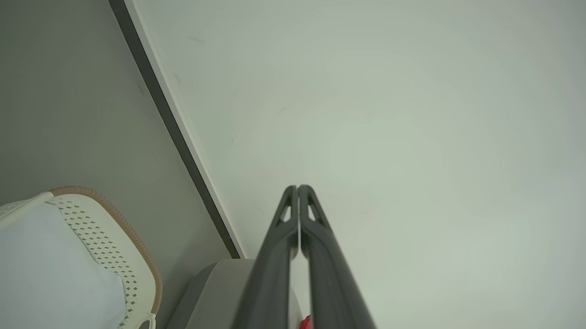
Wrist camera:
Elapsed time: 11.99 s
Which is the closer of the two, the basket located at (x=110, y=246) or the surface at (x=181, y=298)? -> the basket located at (x=110, y=246)
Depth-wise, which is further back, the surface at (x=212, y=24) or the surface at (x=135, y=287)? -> the surface at (x=212, y=24)
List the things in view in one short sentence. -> In view are a cream perforated basket-like object, a rounded grey object, a small bit of something red, a grey panel, a pale surface and two dark gripper fingers.
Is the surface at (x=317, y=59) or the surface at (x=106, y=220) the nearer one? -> the surface at (x=106, y=220)
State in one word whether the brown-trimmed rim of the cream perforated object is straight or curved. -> Curved
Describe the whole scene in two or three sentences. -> Two dark gripper fingers point up from the bottom of the view, with their tips close together, in front of a large pale surface. On the left is a grey panel bordered by a dark strip, with a cream perforated basket-like object in front of it. A rounded grey object and a bit of something red are partly visible near the bottom.
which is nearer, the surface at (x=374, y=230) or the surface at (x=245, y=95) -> the surface at (x=245, y=95)
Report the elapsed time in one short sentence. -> The elapsed time is 11.99 s.
